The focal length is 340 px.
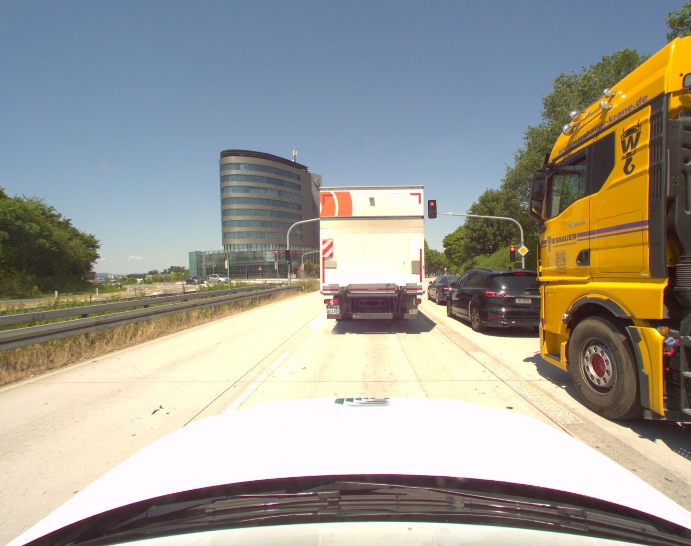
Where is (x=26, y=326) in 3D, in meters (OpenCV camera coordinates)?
(-5.97, 0.99, 6.58)

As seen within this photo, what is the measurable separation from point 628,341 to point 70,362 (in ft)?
27.0

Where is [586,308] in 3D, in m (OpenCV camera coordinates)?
(3.06, 0.44, 4.18)

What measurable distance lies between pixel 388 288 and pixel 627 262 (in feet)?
16.9

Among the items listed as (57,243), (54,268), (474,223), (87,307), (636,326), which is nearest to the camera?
(636,326)

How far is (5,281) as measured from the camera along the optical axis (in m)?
27.3

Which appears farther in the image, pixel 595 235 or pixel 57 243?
pixel 57 243

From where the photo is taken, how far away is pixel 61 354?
6444 mm

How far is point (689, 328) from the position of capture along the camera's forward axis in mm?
2968

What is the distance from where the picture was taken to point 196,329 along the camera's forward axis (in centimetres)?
979

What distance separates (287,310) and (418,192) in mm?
8230

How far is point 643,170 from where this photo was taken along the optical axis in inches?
118

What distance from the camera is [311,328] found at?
9.44 meters

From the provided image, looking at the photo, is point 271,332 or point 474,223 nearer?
point 271,332

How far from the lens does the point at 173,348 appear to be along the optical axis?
23.9 ft

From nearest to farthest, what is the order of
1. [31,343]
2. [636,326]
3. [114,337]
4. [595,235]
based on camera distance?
[636,326]
[595,235]
[31,343]
[114,337]

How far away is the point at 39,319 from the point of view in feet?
20.8

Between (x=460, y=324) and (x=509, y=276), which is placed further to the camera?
(x=460, y=324)

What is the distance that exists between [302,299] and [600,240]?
1730cm

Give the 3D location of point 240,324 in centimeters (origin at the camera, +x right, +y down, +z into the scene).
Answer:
(-322, 156, 1052)

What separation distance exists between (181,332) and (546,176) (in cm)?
903

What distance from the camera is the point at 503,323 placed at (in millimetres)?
7997

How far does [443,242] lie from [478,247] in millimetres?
24757
